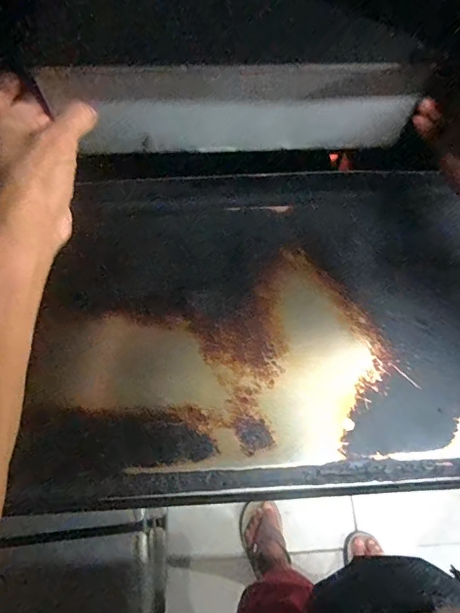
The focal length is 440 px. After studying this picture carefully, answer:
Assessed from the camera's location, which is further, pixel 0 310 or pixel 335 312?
pixel 335 312

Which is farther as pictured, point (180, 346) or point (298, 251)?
point (298, 251)

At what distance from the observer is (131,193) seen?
46.5 cm

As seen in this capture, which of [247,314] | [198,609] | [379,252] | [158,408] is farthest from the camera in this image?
[198,609]

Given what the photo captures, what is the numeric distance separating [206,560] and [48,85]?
1176mm

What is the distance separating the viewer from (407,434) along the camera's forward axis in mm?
362

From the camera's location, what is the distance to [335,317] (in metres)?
0.408

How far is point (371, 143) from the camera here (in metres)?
0.456

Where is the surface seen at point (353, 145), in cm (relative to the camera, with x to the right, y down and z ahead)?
(13.0, -17.0, 46.2)

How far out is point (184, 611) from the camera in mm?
1126

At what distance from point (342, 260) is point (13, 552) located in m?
0.591

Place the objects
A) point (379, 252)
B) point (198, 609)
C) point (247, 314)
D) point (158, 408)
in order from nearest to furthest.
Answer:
point (158, 408), point (247, 314), point (379, 252), point (198, 609)

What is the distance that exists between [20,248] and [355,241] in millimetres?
313

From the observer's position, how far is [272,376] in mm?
381

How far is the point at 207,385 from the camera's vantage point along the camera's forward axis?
379 millimetres

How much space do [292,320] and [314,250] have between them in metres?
0.080

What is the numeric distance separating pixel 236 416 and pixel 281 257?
6.40 inches

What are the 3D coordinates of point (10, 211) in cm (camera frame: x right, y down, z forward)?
(-14.8, -6.4, 29.5)

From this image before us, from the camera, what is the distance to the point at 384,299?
0.420 metres

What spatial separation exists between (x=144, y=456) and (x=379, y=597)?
0.312 m

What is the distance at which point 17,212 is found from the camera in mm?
295

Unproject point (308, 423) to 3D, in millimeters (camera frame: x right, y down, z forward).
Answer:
(66, 98, 367)
